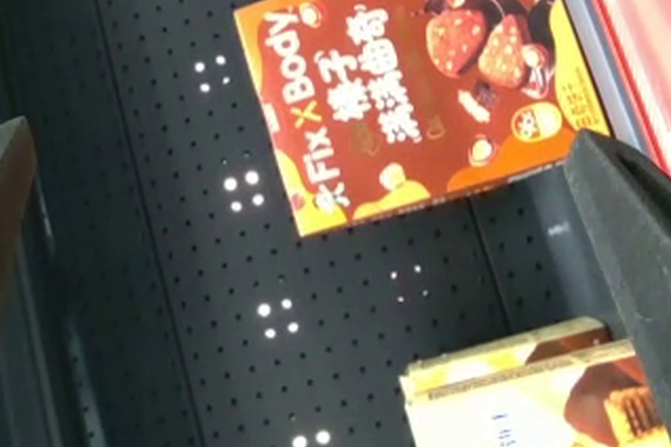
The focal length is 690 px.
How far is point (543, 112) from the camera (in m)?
0.357
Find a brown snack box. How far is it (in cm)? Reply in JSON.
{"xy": [423, 83], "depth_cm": 37.1}
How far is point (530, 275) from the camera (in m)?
0.557
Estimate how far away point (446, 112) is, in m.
0.367
